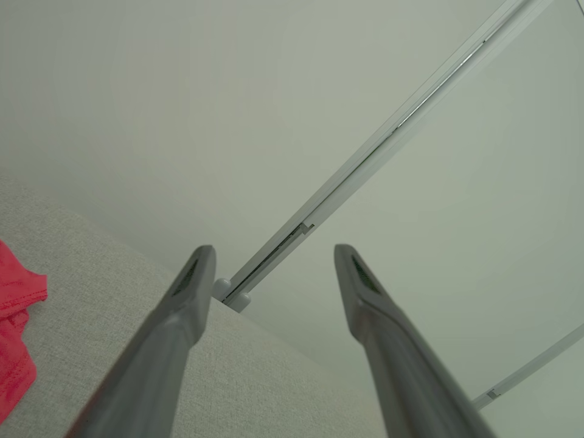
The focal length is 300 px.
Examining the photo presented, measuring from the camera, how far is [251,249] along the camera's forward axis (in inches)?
29.36

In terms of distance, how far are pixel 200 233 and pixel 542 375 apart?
131.5 centimetres

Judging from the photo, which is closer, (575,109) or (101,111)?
(101,111)

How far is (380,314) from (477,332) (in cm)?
112.0

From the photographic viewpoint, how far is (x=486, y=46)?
63.7 centimetres

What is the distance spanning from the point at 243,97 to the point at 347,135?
0.238 meters

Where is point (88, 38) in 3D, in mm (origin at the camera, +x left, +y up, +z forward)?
(366, 326, 524)

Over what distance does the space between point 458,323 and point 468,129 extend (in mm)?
602

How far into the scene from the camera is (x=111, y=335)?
25.8 cm

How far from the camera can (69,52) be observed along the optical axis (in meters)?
0.526

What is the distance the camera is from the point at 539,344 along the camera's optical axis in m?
1.038

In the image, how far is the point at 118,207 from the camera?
65.1cm

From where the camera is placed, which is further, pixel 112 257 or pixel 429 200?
pixel 429 200

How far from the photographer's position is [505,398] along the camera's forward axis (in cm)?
109.0

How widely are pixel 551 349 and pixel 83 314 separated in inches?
55.62

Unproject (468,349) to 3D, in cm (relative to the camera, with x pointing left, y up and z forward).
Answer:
(-59.7, -44.0, 99.0)

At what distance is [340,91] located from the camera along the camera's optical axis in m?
0.634

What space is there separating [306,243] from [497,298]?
2.143ft

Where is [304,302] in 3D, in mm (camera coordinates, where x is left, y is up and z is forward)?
(-36, -233, 823)

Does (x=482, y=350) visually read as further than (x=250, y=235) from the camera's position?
Yes

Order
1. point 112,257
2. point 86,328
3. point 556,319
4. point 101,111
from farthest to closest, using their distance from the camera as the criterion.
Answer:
point 556,319 → point 101,111 → point 112,257 → point 86,328

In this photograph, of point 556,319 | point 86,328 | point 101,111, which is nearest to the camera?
point 86,328

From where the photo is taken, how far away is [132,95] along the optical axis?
1.875ft
